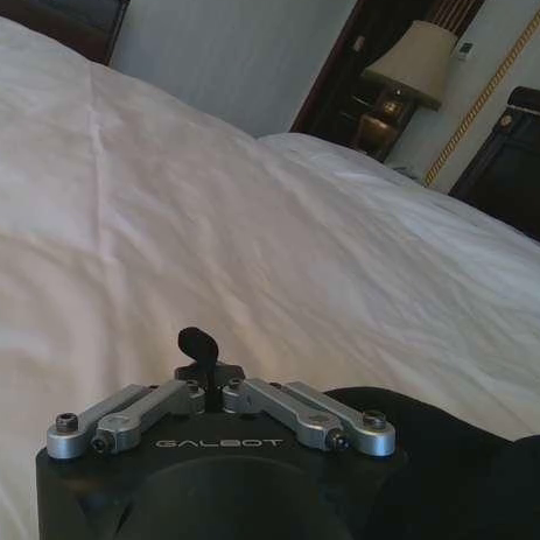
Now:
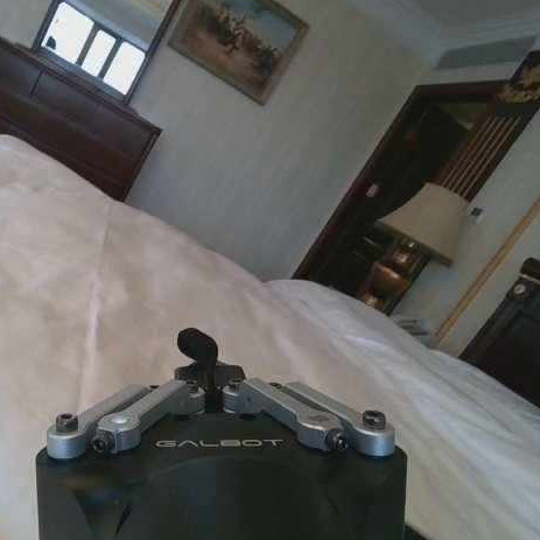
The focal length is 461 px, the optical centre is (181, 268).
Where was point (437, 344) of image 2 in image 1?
[428, 185]
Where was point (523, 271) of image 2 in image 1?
[510, 101]
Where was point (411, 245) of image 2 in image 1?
[399, 92]
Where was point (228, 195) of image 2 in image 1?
[208, 66]
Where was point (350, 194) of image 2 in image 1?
[336, 50]
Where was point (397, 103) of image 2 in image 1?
out of view
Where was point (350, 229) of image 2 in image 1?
[337, 88]
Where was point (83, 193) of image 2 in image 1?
[61, 53]
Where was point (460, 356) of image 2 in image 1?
[449, 193]
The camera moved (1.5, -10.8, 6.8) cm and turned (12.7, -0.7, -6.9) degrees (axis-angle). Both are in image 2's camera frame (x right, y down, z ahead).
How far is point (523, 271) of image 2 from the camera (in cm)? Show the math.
Same point in image 1: (510, 101)
Lens distortion: small
With the camera's turn undone = (510, 101) rotated by (-12.7, 0.7, 6.9) degrees = (515, 247)
Disparity in y = 247 - 271 = -24 px
Pixels from centre = 247 - 268 = -21 px
Depth = (focal length * move down - pixels from centre * move ahead) / disparity = (461 * (-10.8) - (-21) * 6.8) / (-24) = (-4978.8 - (-142.8)) / (-24) = -4836 / (-24) = 201.5 cm
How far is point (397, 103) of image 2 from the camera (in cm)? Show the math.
Same point in image 1: out of view, so can't triangulate
Depth: about 348.2 cm
